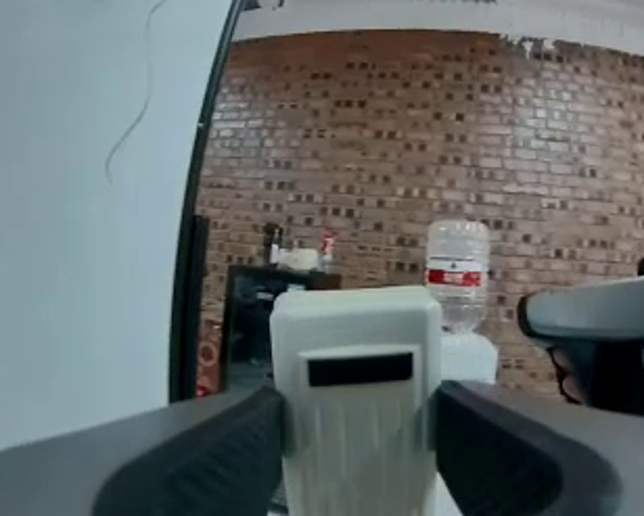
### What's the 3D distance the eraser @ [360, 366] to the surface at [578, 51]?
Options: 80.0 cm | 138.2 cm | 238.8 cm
238.8 cm

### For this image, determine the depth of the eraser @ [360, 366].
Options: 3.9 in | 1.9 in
3.9 in

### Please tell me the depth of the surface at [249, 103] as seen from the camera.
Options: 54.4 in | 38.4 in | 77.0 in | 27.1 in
77.0 in

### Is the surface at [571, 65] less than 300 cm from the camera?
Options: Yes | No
Yes

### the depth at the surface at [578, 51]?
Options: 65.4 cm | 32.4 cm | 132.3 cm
132.3 cm

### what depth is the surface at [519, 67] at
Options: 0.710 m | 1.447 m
1.447 m

